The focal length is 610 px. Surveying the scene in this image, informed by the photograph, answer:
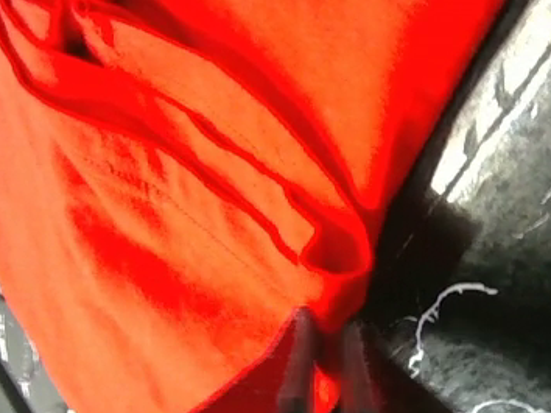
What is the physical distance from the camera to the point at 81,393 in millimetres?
269

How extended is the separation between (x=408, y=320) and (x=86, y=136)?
110mm

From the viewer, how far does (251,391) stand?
0.302 ft

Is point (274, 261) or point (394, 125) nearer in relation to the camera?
point (394, 125)

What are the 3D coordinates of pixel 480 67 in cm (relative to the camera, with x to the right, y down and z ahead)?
(3.9, -2.7, 11.5)

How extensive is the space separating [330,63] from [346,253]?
42 millimetres

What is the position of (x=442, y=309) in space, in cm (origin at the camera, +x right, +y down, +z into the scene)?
(3.8, 2.3, 13.5)

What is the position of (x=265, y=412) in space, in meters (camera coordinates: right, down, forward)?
(-0.001, 0.029, 0.084)

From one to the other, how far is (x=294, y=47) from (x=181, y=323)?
0.309ft

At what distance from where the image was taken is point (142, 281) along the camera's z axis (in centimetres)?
20.0

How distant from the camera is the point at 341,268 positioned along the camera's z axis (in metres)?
0.142

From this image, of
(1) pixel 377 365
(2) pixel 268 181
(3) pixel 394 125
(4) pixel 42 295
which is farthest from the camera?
(4) pixel 42 295

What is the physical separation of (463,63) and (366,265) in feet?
0.159

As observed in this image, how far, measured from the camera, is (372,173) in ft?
0.432

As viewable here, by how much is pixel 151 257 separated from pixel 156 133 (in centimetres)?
4.1

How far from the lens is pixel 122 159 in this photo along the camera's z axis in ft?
0.608

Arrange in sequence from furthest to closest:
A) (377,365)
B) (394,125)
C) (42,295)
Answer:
(42,295) > (394,125) > (377,365)

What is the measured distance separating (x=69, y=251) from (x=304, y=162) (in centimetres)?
12.5

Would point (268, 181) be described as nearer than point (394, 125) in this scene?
No

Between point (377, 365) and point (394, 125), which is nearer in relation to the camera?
point (377, 365)

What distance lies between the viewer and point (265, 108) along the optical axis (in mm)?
145

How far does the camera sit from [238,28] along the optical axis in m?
0.151

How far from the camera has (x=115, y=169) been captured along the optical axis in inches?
7.44
